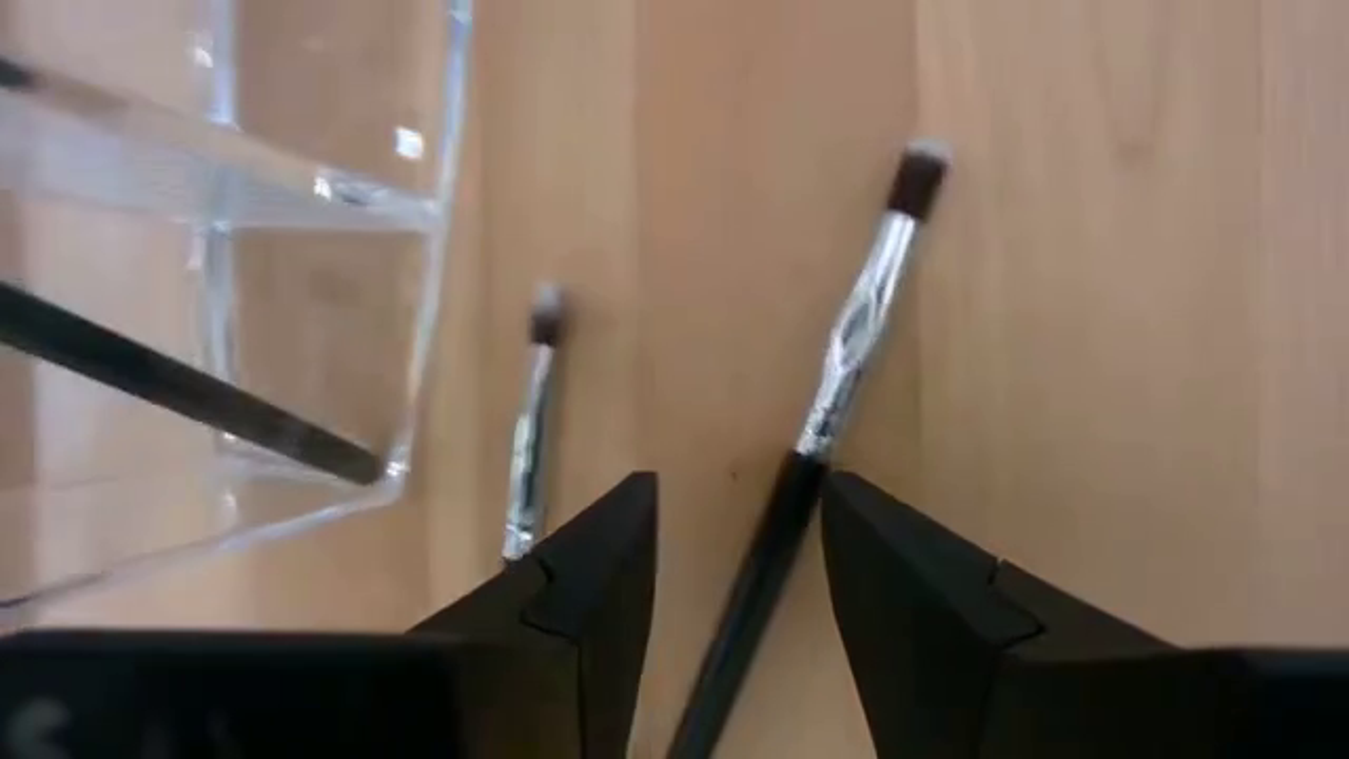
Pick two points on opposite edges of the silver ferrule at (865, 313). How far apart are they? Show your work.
True size ≈ 4.1 cm
Edge pixels: (803, 455), (908, 217)
Size in pixels = sqrt((908 - 803)^2 + (455 - 217)^2) = 260 px
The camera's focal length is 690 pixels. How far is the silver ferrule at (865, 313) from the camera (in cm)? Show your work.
Distance from the camera = focal length * true size / size in pixels = 690 * 4.1 / 260 = 10.9 cm
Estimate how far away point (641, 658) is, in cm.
8.7
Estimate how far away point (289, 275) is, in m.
0.14
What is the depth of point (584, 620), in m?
0.06
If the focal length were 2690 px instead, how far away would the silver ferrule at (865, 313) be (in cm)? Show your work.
Distance from the camera = focal length * true size / size in pixels = 2690 * 4.1 / 260 = 42.4 cm
